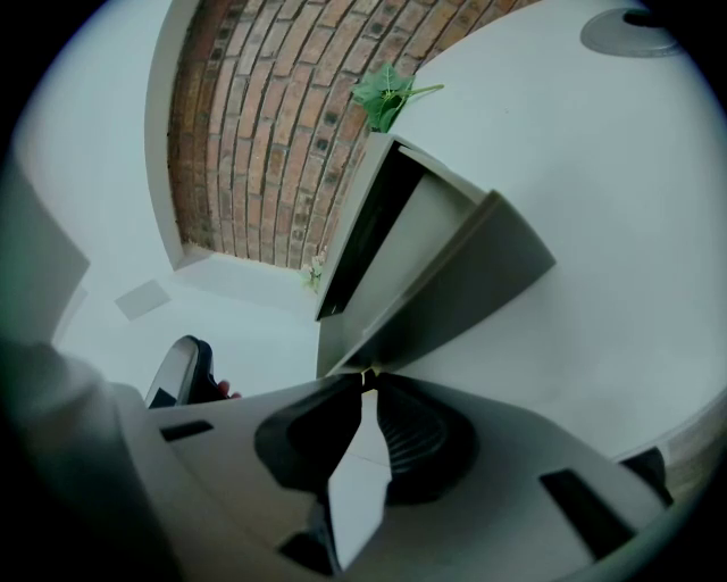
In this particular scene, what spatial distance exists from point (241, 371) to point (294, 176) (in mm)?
708

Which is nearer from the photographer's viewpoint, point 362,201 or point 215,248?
point 362,201

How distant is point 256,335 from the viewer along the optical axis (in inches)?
23.91

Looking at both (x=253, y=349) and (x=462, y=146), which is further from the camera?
(x=253, y=349)

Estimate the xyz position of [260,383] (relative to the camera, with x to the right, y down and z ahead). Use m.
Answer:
(-0.405, 0.356, 0.529)

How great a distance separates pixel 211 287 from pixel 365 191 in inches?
28.94

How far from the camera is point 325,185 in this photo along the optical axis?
0.485 metres

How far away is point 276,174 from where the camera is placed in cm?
43.8

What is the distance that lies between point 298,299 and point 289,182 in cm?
42.7

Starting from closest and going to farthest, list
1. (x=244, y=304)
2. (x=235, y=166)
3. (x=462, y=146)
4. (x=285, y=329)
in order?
1. (x=462, y=146)
2. (x=235, y=166)
3. (x=244, y=304)
4. (x=285, y=329)

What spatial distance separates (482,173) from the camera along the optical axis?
8.5 centimetres

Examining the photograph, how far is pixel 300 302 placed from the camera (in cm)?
65.3

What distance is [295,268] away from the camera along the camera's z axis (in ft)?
2.364

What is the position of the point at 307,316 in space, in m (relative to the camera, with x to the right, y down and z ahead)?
(-0.244, 0.111, 0.646)

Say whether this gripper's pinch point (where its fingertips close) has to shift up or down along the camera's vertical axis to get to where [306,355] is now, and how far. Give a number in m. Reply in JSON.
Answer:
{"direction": "down", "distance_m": 0.224}

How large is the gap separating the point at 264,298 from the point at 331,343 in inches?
20.17

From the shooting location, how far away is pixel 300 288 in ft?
2.274

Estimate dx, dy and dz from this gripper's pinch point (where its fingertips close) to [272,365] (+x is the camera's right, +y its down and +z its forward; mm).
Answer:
(-374, 249, 479)

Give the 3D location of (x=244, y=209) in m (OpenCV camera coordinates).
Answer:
(-0.445, -0.280, 0.503)

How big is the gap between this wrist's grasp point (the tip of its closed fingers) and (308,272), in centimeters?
53.0

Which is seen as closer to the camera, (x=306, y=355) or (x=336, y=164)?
(x=336, y=164)

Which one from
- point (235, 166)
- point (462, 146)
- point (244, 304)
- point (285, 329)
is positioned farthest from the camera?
point (285, 329)

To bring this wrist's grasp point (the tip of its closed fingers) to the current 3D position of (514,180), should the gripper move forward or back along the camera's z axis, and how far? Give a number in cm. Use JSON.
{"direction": "back", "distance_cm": 4.1}

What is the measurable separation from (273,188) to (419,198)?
54.5 cm

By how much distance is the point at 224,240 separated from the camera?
574 mm

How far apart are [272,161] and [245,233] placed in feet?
0.986

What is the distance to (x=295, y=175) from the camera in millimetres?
451
